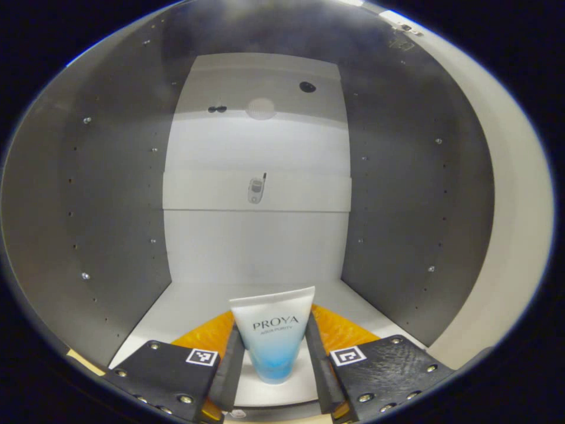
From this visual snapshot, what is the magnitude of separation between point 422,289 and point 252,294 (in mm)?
278

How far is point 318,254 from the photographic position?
0.362 meters

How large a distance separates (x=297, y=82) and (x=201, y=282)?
21.08 inches

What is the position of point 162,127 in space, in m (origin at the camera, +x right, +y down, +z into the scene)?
(-0.214, -0.177, 0.257)

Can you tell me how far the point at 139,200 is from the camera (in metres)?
0.216

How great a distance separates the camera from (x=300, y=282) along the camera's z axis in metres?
0.363

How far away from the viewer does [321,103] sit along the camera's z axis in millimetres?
343

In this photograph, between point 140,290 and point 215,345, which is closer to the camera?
point 215,345

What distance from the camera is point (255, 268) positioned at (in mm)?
341

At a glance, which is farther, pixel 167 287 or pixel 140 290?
pixel 167 287

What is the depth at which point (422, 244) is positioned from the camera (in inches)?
7.09

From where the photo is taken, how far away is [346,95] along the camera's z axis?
1.093 ft

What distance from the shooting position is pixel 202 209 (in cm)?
31.4

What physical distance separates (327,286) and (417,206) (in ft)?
0.825

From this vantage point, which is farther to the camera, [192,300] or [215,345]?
[192,300]

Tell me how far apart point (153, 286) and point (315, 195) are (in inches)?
13.68

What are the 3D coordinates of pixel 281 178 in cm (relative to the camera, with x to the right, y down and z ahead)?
(-0.2, -6.9, 33.6)

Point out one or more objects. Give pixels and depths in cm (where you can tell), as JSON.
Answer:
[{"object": "cabinet door", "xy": [515, 206]}, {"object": "pale back panel", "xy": [256, 247], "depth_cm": 33.7}, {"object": "cabinet floor", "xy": [179, 306], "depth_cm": 23.6}]
